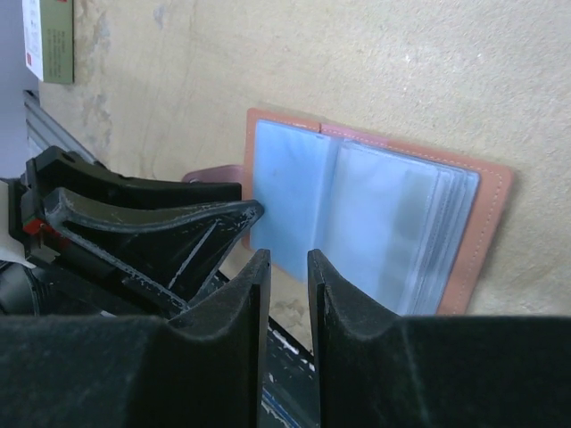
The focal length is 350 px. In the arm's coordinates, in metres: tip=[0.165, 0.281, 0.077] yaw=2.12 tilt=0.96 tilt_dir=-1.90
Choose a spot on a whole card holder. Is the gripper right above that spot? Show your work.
Whole card holder: at (484, 207)
Going straight down, the gripper lands at: (357, 232)
Error right in the picture ≈ 0.058 m
Error up in the picture ≈ 0.018 m
Picture right, in the arm's axes = (cos(yaw), sin(yaw)) = (cos(2.12), sin(2.12)) = (-0.522, 0.853)
Picture up, in the arm's axes = (-sin(yaw), cos(yaw)) = (-0.853, -0.522)
Move = error right × picture right + error up × picture up = 0.058 × (-0.522, 0.853) + 0.018 × (-0.853, -0.522) = (-0.046, 0.040) m
Target = tip + move = (0.165, 0.281) + (-0.046, 0.040) = (0.119, 0.321) m
Length of the move = √((-0.046)² + 0.040²) = 0.061 m
Lined up (within 0.02 m)? 0.061 ≥ 0.02, so no
